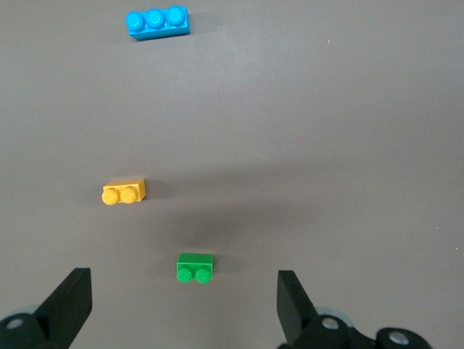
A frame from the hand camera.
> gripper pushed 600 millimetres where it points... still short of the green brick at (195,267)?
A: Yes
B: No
B: No
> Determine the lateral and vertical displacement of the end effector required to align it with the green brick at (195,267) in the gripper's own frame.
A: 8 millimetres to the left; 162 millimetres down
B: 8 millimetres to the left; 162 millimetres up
A: 8 millimetres to the left; 162 millimetres down
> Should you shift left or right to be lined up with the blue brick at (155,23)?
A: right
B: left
B: left
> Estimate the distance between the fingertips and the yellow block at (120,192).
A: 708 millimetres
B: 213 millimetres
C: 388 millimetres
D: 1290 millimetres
C: 388 millimetres
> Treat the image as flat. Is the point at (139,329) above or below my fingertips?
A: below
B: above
A: below
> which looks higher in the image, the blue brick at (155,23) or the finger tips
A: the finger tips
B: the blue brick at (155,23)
B: the blue brick at (155,23)
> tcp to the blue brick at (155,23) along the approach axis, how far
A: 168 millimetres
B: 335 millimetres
B: 335 millimetres
